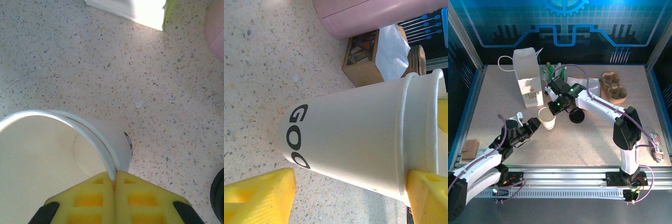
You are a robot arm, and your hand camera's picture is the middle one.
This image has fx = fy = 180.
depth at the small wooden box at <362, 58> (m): 0.280
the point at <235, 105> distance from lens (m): 0.153
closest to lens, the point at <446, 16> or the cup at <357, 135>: cup at <357, 135>
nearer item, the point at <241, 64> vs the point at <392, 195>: point at <392, 195>
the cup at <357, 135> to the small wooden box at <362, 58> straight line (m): 0.204
